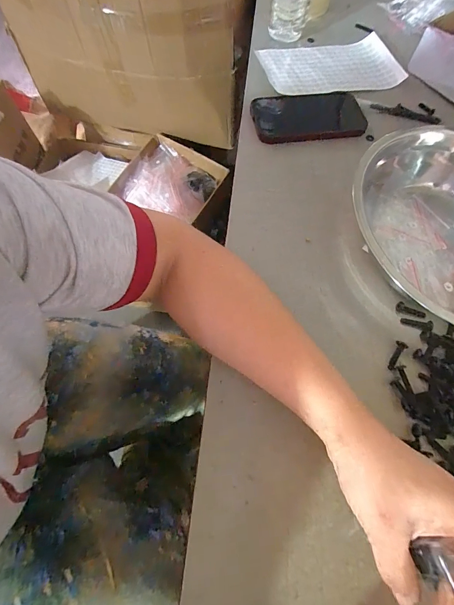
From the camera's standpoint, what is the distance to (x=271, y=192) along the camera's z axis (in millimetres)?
386

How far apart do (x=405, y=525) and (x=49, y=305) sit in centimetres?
27.6

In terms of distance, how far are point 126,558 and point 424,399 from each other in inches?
16.27

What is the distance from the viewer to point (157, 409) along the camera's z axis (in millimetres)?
538

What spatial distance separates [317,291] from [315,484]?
17.5 centimetres

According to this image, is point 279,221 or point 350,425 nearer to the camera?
point 350,425

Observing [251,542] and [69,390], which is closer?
[251,542]

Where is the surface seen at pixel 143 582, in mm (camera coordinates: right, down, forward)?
(-101, 334, 459)

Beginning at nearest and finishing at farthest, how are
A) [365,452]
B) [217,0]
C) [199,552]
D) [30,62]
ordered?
1. [365,452]
2. [199,552]
3. [217,0]
4. [30,62]

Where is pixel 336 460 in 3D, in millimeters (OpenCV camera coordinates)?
(79, 108, 245)

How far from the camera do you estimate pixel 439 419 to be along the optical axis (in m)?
0.311

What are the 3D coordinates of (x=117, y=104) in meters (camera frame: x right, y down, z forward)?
(-0.281, -0.517, 0.759)

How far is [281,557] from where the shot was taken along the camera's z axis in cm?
28.5

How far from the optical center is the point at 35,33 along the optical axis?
1.963 feet

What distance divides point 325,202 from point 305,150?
0.089m

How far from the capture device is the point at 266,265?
1.170ft

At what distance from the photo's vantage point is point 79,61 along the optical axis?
0.625 metres

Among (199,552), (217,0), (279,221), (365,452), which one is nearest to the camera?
(365,452)

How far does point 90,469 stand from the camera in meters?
0.533

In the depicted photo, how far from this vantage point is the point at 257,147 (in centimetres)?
40.8

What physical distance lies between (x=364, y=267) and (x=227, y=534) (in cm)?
28.7

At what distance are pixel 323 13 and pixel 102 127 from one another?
0.654 meters

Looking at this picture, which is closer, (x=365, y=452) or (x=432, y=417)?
(x=365, y=452)
